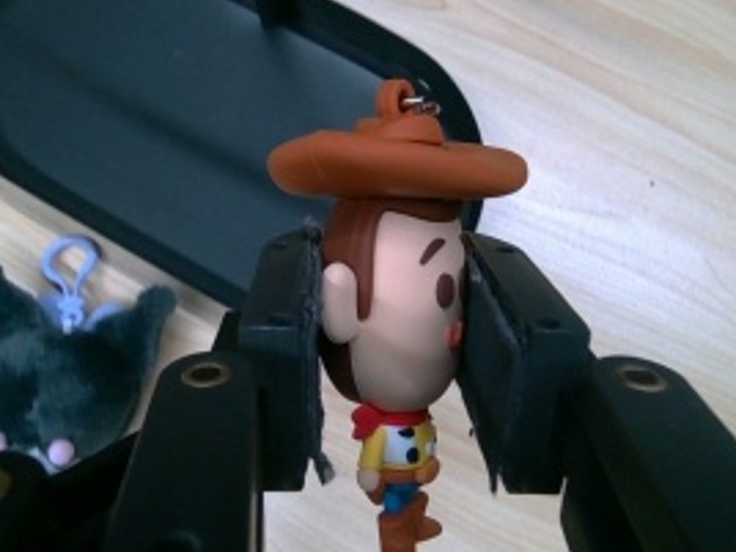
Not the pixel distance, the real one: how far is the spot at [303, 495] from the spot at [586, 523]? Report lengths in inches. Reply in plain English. Just about 9.4 in.
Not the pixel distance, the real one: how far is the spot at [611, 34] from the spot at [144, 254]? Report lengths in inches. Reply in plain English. Just about 10.7 in.
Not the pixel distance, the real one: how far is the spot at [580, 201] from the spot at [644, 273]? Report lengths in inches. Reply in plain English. Just about 1.9 in.
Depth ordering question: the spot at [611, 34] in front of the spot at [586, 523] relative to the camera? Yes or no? No
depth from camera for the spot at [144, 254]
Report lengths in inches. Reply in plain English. Roughly 11.7 in from the viewpoint.
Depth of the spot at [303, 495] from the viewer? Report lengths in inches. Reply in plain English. Approximately 11.5 in.
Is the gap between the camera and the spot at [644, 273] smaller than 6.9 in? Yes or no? No
